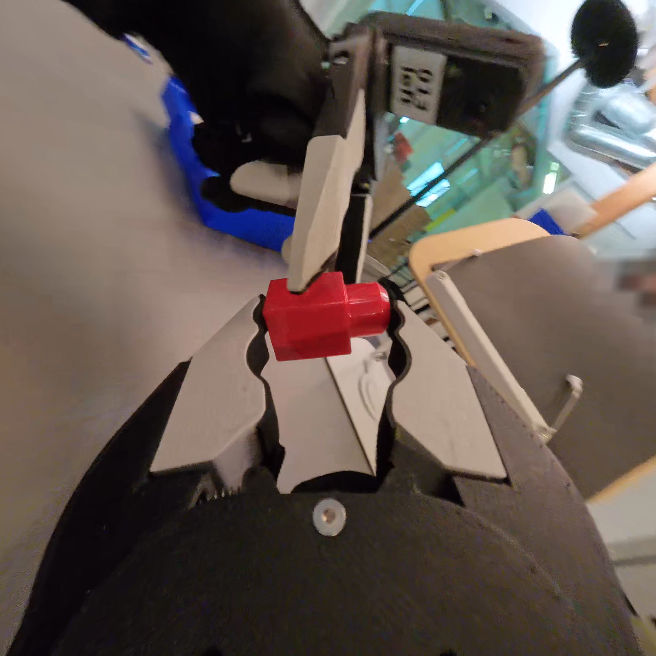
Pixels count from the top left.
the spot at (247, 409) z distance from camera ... 74 mm
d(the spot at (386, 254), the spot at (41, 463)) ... 4417 mm
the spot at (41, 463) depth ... 135 mm
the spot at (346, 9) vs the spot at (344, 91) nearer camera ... the spot at (344, 91)
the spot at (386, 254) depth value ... 4253 mm
